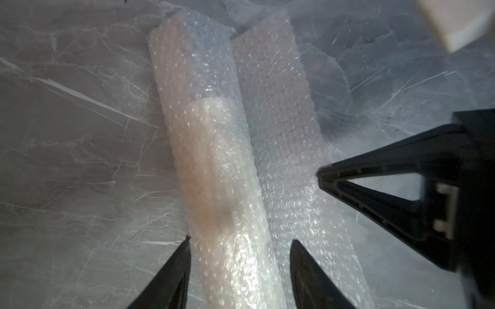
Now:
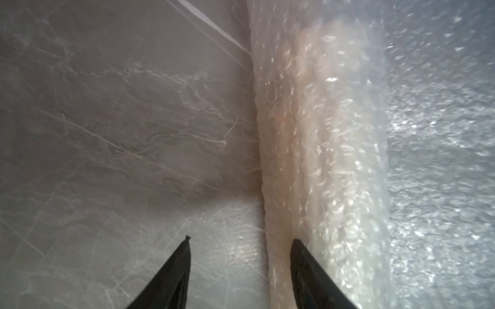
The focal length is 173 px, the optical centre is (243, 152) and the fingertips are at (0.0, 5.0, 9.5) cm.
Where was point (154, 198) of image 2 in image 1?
[61, 241]
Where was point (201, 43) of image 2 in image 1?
[81, 113]
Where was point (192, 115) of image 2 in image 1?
[84, 168]
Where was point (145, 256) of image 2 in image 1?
[59, 292]
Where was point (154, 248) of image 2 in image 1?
[67, 283]
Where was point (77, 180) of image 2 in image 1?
out of view
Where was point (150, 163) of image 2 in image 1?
[53, 213]
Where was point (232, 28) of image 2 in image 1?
[105, 99]
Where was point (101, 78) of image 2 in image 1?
[2, 157]
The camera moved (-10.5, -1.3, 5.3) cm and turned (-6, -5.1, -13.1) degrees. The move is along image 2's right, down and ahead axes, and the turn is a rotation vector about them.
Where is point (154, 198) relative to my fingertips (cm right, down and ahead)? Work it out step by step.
Same point in image 1: (61, 241)
Lens distortion: small
Without the rotation = (61, 241) rotated by (6, 5.1, 13.1) degrees = (84, 177)
Shift in x = 84 - 154 = -70 px
Pixels from centre = 84 - 243 = -159 px
Depth = (focal length * move right - pixels from centre * move ahead) / shift = (173 * (-10.5) - (-159) * 5.3) / (-70) = (-1816.5 - (-842.7)) / (-70) = -973.8 / (-70) = 13.9 cm
Right of the camera: about -7.1 cm
Down from the camera: about 3.5 cm
From the fingertips = (right, down, depth) - fingertips = (-7.1, 3.5, 13.9) - (0.0, 5.0, 9.5) = (-7.1, -1.5, 4.4) cm
If I closed now, would that point be between the fingertips? no
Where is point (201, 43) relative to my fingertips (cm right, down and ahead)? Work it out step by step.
Same point in image 1: (81, 113)
Lens distortion: small
Without the rotation = (81, 113) rotated by (6, 5.1, 13.1) degrees = (116, 64)
Shift in x = 116 - 201 = -85 px
Pixels from centre = 116 - 243 = -127 px
Depth = (focal length * move right - pixels from centre * move ahead) / shift = (173 * (-10.5) - (-127) * 5.3) / (-85) = (-1816.5 - (-673.1)) / (-85) = -1143.4 / (-85) = 13.5 cm
Right of the camera: about -3.3 cm
Down from the camera: about -7.9 cm
From the fingertips = (right, down, depth) - fingertips = (-3.3, -7.9, 13.5) - (0.0, 5.0, 9.5) = (-3.3, -12.9, 4.0) cm
If I closed now, would that point be between the fingertips? no
